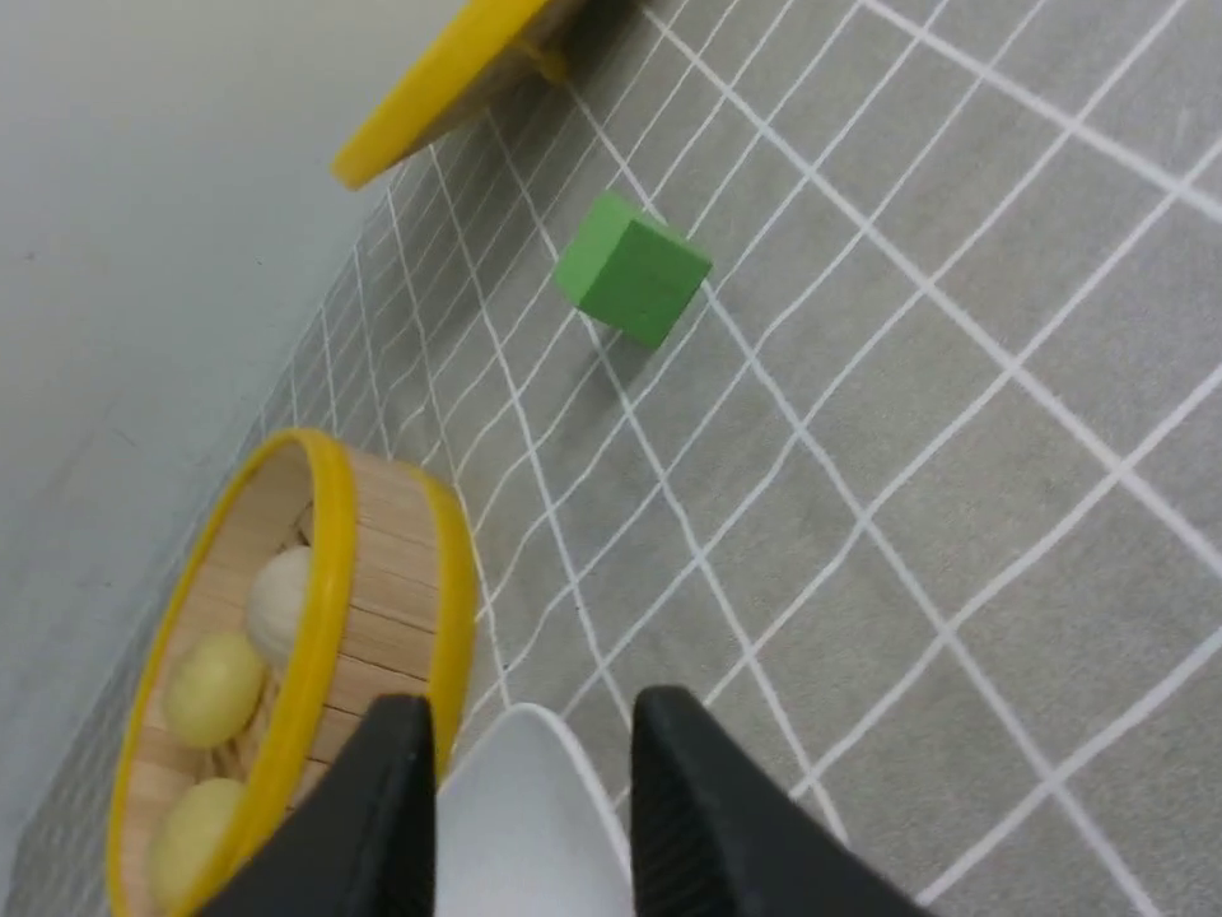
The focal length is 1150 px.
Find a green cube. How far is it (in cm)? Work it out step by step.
Location: (629, 271)
Opposite edges: (574, 237), (685, 307)
Span in pixels = √((685 - 574)² + (307 - 237)²) = 131 px
Real span ≈ 4.7 cm
Distance from the camera = focal length · real span / span in pixels = 1150 · 4.7 / 131 = 41.3 cm
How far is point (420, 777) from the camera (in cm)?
10.0
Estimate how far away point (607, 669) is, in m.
0.360
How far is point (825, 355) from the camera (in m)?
0.323
